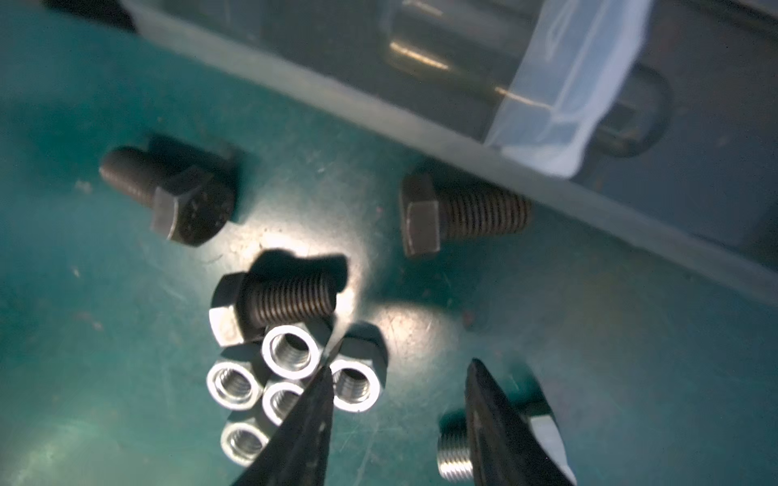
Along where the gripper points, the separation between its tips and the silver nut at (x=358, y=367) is 0.5 in.
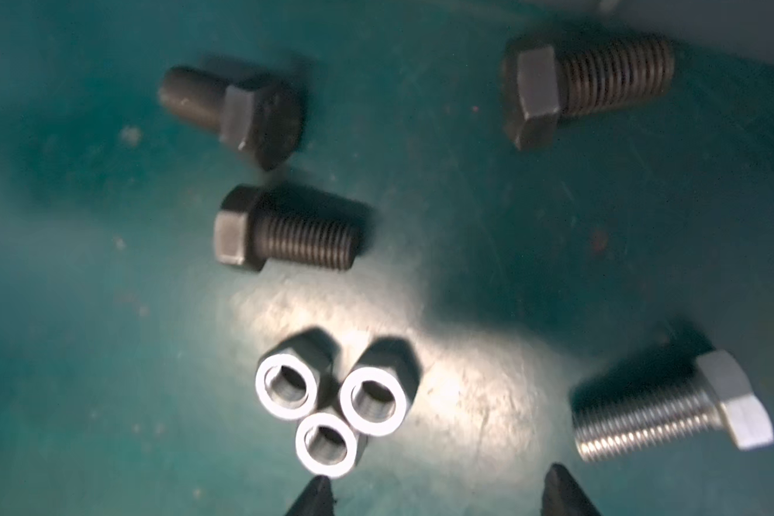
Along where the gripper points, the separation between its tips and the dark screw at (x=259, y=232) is 2.1 in.
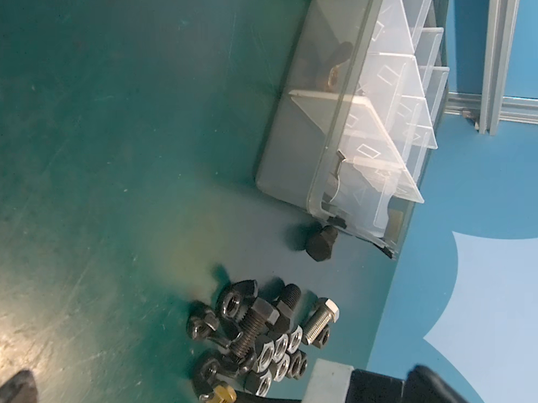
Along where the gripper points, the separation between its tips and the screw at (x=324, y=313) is 8.1 in.
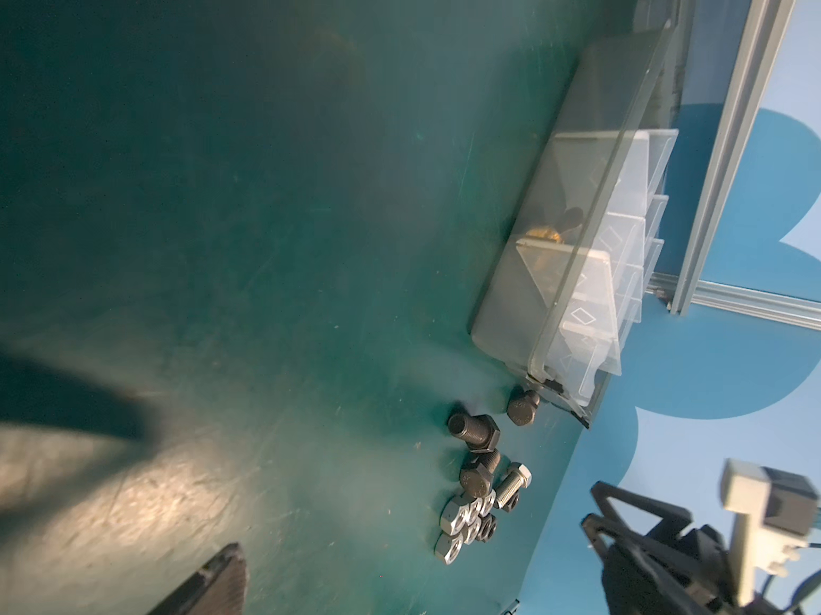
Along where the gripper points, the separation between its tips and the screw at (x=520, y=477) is 8.0 in.
